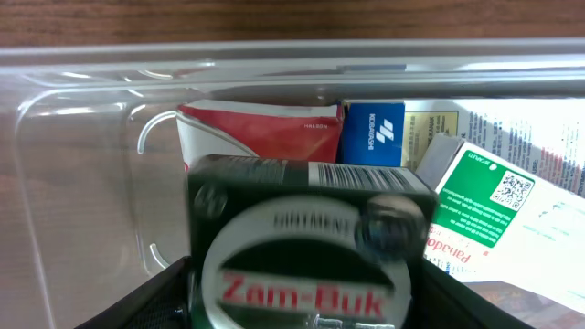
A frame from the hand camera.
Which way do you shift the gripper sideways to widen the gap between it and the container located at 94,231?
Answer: right
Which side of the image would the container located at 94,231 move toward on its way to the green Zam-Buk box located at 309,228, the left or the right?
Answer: right
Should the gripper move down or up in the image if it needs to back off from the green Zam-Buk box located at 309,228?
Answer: down
